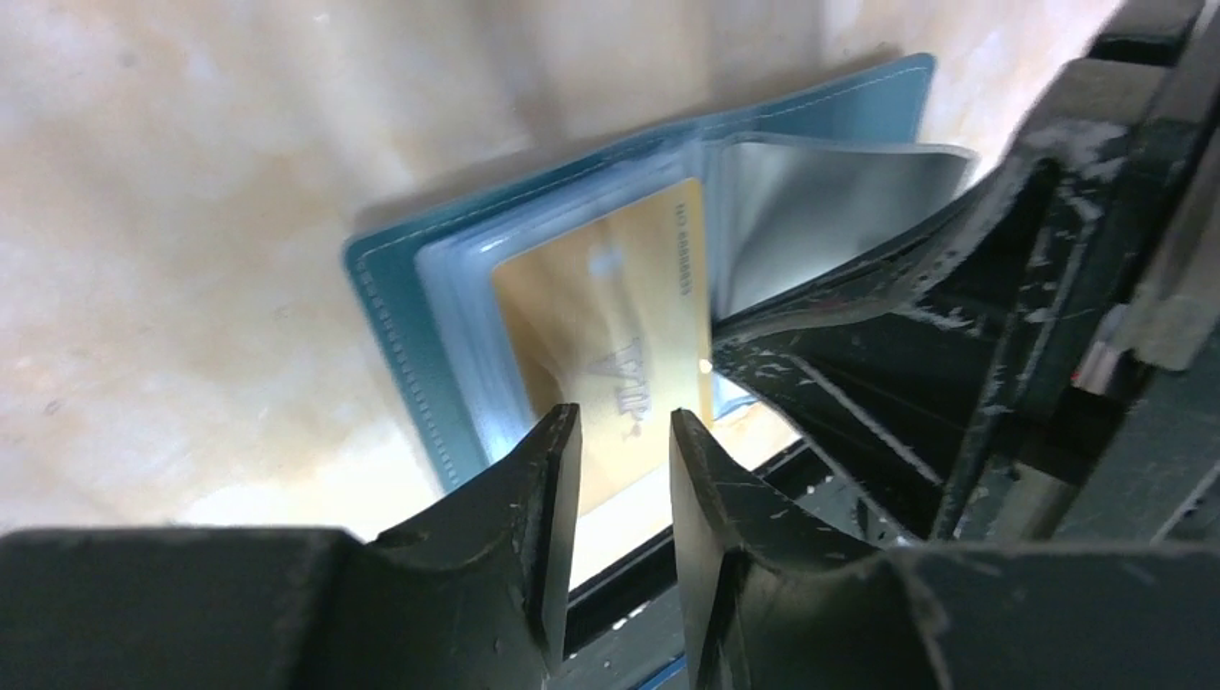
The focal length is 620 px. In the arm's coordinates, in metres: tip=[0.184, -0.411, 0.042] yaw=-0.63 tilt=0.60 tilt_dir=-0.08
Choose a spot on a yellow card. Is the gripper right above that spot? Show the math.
Yellow card: at (603, 291)
Where the gripper would land: (597, 400)
Offset right in the picture ≈ 0.002 m
Offset up in the picture ≈ 0.031 m
Picture right, in the arm's axes = (cos(yaw), sin(yaw)) = (cos(-0.63), sin(-0.63)) = (0.808, -0.589)
Picture up, in the arm's axes = (-sin(yaw), cos(yaw)) = (0.589, 0.808)
Move = offset right * picture right + offset up * picture up = 0.002 * (0.808, -0.589) + 0.031 * (0.589, 0.808) = (0.020, 0.024) m
New position = tip + move = (0.184, -0.411) + (0.020, 0.024) = (0.204, -0.387) m
Length of the move = sqrt(0.020^2 + 0.024^2) = 0.031 m
Lined up (within 0.02 m)? 0.031 >= 0.02, so no
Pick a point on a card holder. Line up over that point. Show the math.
Card holder: at (866, 108)
Where the gripper would land: (597, 400)
Offset right in the picture ≈ 0.090 m
Offset up in the picture ≈ 0.061 m
Picture right, in the arm's axes = (cos(yaw), sin(yaw)) = (cos(-0.63), sin(-0.63)) = (0.808, -0.589)
Picture up, in the arm's axes = (-sin(yaw), cos(yaw)) = (0.589, 0.808)
Move = offset right * picture right + offset up * picture up = 0.090 * (0.808, -0.589) + 0.061 * (0.589, 0.808) = (0.109, -0.004) m
New position = tip + move = (0.184, -0.411) + (0.109, -0.004) = (0.293, -0.415) m
Length of the move = sqrt(0.109^2 + (-0.004)^2) = 0.109 m
Lined up before moving (within 0.02 m)? 0.109 >= 0.02, so no
